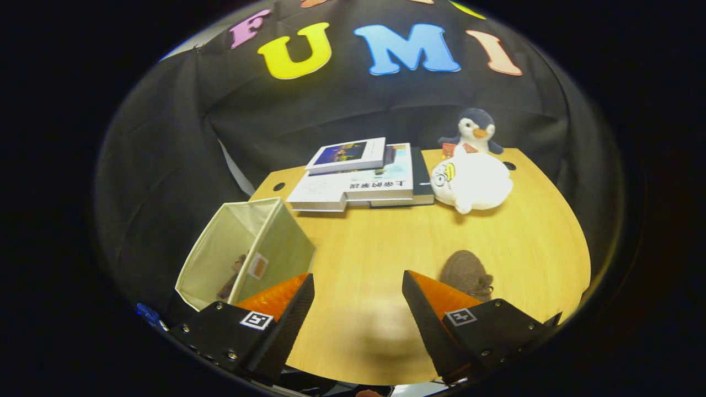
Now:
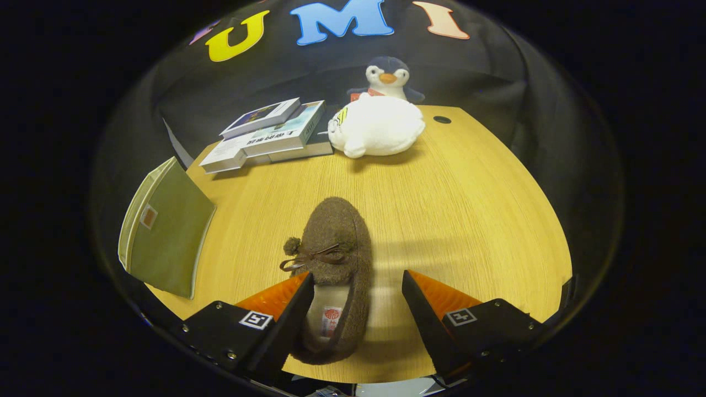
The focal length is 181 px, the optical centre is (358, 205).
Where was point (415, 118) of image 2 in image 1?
[506, 177]
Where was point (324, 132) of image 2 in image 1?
[426, 183]
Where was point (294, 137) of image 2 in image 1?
[407, 189]
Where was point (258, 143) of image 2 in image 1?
[365, 190]
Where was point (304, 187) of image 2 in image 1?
[418, 236]
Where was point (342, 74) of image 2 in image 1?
[417, 113]
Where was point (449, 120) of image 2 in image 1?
[514, 166]
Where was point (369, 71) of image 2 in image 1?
[464, 124]
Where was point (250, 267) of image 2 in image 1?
[375, 310]
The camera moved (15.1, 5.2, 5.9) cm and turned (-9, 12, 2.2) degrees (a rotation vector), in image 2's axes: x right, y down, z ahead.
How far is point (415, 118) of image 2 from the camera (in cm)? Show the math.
Same point in image 1: (506, 177)
Lens distortion: too large to triangulate
Depth ≈ 28.4 cm
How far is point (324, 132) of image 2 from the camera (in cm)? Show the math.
Same point in image 1: (426, 183)
Lens distortion: too large to triangulate
Depth ≈ 38.0 cm
